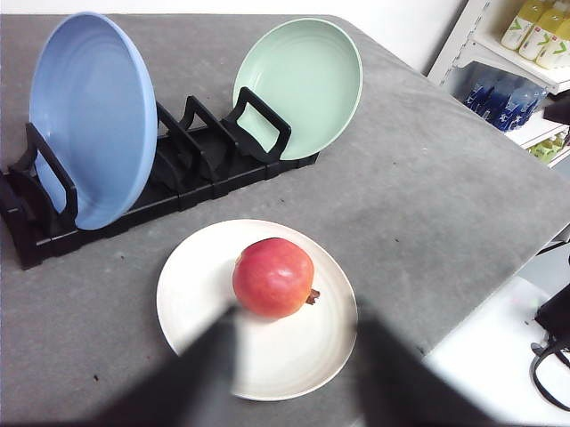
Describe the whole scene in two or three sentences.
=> A grey tabletop holds a black rack with a blue plate and a pale green plate standing in it. In front of the rack, a round red fruit that looks like a pomegranate sits on an off-white plate. Beyond the table at the upper right, bottles stand on white shelving, and dark blurred shapes, probably the gripper's fingers, reach in from the bottom edge.
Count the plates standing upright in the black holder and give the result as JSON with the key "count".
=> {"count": 2}
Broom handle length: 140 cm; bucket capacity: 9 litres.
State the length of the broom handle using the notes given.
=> 140 cm
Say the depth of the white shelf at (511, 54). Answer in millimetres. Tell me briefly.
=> Around 1591mm.
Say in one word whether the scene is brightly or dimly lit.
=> Brightly
